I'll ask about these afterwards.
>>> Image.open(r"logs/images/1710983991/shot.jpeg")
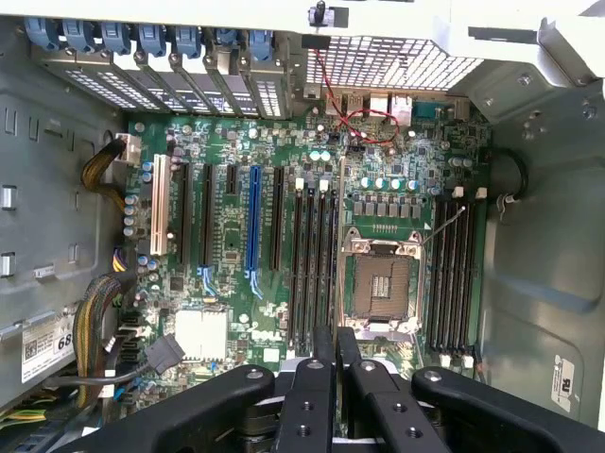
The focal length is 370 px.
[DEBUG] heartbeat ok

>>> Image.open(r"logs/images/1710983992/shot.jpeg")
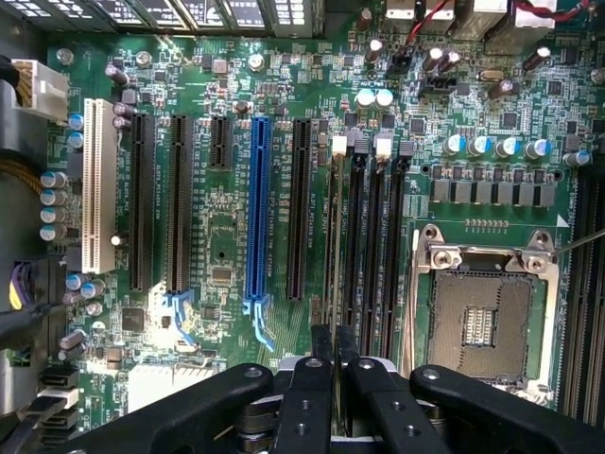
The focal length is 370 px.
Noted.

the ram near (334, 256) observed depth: 19 centimeters
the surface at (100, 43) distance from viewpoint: 19 centimeters
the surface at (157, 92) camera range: 19 centimeters
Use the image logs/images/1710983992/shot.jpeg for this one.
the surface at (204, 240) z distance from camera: 19 centimeters
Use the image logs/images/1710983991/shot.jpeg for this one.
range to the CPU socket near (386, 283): 33 centimeters
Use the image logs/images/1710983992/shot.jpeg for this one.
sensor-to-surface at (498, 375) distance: 19 centimeters
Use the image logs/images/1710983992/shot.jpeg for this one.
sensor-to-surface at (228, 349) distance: 20 centimeters
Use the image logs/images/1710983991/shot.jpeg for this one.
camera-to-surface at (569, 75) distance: 20 centimeters
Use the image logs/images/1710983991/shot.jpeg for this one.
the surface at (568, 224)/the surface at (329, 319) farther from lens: the surface at (329, 319)
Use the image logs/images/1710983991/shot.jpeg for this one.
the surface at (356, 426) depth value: 10 centimeters
